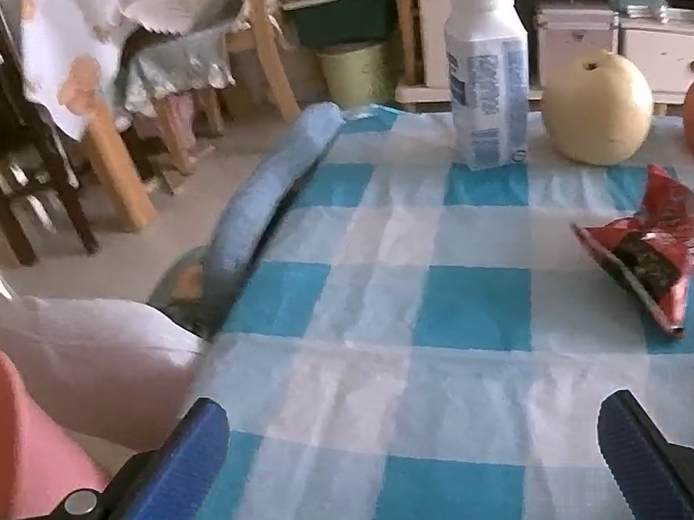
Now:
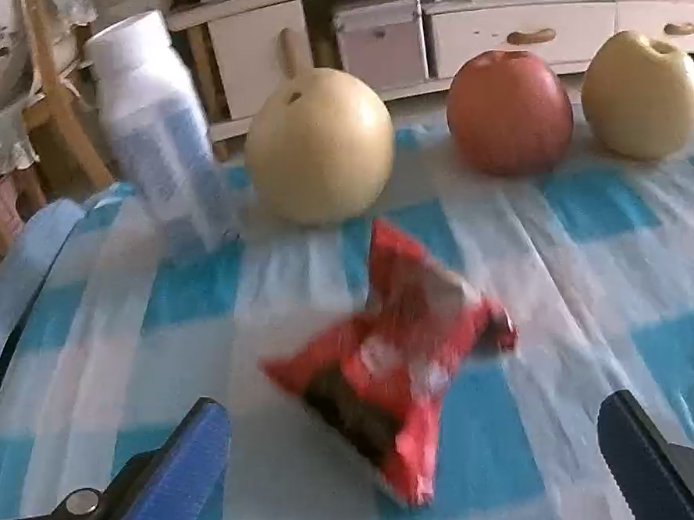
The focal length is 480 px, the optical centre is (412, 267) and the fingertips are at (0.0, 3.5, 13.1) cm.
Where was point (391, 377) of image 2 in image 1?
[674, 245]
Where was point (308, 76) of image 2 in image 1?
[604, 56]
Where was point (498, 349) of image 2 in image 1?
out of view
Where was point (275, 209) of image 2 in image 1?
[558, 144]
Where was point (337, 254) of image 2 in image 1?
[604, 185]
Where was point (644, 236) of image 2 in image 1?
out of view
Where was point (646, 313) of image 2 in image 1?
out of view
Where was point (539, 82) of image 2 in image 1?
out of view
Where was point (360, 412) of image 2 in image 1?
[650, 264]
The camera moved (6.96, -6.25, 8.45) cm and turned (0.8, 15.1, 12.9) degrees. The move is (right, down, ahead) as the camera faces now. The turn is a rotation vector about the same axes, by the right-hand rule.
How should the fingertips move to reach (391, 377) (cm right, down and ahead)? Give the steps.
Match in image 1: (674, 245)
Lens distortion: too large to triangulate
Depth by eye ≈ 14.4 cm
Right of the camera = (x − centre x) × depth / focal length = (391 − 412) × 14.4 / 480 = -0.6 cm
Down from the camera = (y − centre y) × depth / focal length = (377 − 267) × 14.4 / 480 = 3.3 cm
Offset = (right, down, depth) − fingertips = (-0.6, 3.3, 14.4) − (0.0, 3.5, 13.1) = (-0.6, -0.2, 1.3) cm
Is that point where the fingertips would close? maybe
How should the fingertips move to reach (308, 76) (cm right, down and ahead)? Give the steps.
Match in image 1: (604, 56)
Lens distortion: too large to triangulate
Depth by eye ≈ 22.8 cm
Right of the camera ≈ -5.3 cm
Down from the camera ≈ -9.9 cm
Offset = (right, down, depth) − fingertips = (-5.3, -9.9, 22.8) − (0.0, 3.5, 13.1) = (-5.3, -13.4, 9.7) cm
Is that point where the fingertips would close? no
